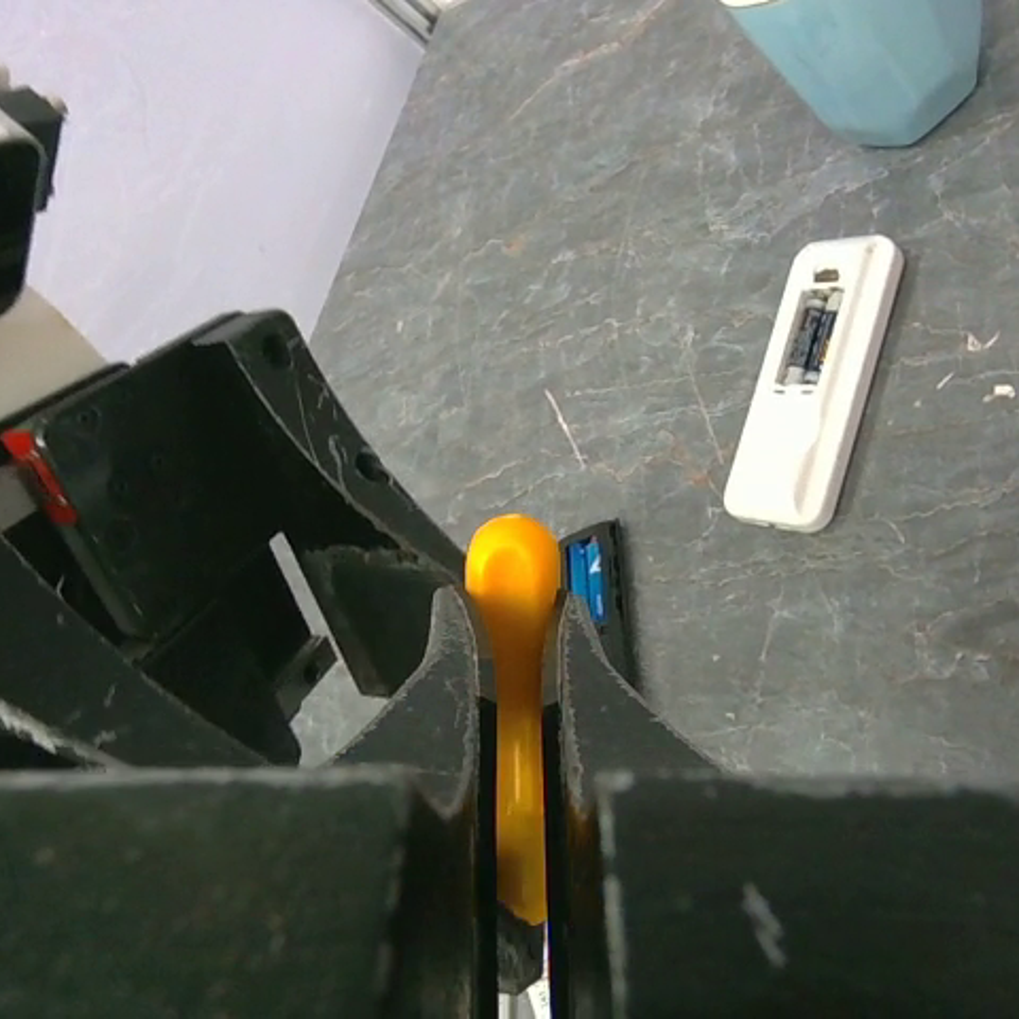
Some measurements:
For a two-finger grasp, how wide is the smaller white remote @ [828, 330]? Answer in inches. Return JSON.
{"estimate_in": 1.8}

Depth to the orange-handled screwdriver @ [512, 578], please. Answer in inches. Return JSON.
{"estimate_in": 5.5}

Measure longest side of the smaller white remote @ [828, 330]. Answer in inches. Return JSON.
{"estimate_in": 5.1}

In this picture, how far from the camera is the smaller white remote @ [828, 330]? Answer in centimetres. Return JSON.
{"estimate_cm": 35.2}

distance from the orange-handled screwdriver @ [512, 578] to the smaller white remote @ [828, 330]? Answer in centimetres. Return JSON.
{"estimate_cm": 26.4}

